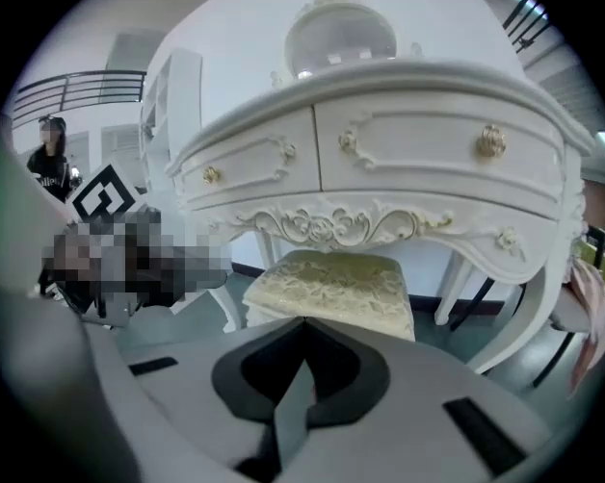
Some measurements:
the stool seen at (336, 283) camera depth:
292 mm
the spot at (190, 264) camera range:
130 mm
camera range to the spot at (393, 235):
167 mm
